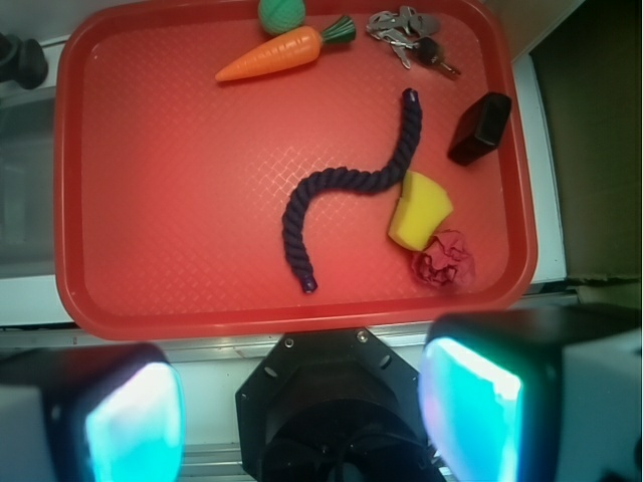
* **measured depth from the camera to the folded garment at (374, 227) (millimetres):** Folded garment not visible
